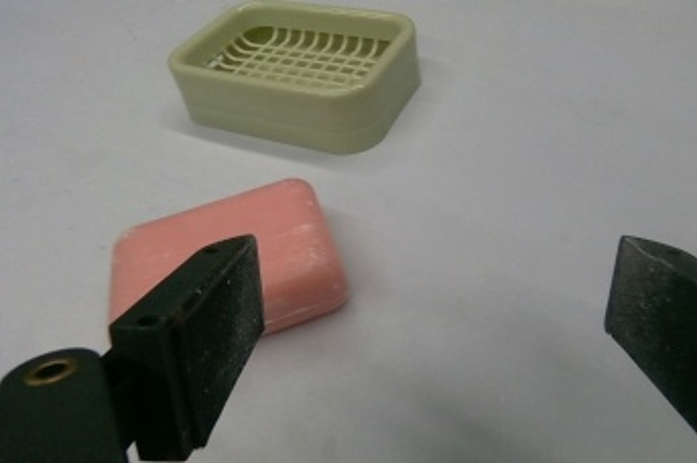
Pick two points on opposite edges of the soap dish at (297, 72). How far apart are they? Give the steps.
Physical span ≈ 13.3 cm
Edge pixels: (169, 62), (417, 89)
Span in pixels = √((417 - 169)² + (89 - 62)²) = 249 px
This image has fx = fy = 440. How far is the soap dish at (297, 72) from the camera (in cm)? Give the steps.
Depth = focal length · physical span / span in pixels = 440 · 13.3 / 249 = 23.5 cm
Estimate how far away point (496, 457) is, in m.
0.13
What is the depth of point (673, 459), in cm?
12.7
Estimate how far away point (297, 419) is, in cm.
14.3
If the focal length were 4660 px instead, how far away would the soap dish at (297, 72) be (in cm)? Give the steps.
Depth = focal length · physical span / span in pixels = 4660 · 13.3 / 249 = 248.9 cm
